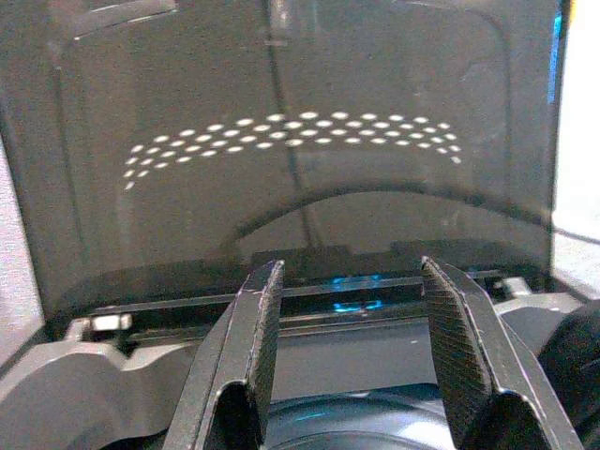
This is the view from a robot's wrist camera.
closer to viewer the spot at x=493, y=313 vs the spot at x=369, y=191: The spot at x=493, y=313
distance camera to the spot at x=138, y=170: 300 mm
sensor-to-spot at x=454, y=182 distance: 323 mm
